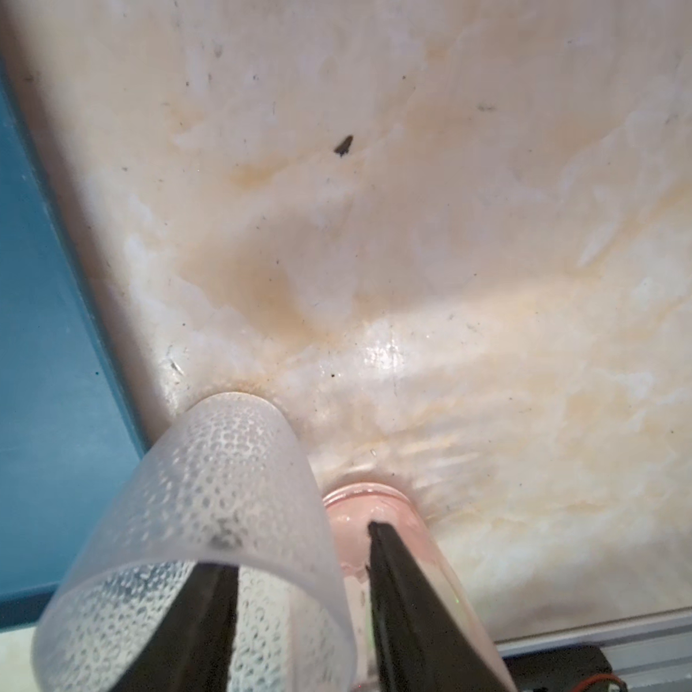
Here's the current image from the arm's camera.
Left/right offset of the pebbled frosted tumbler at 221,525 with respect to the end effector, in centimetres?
1.8 to the left
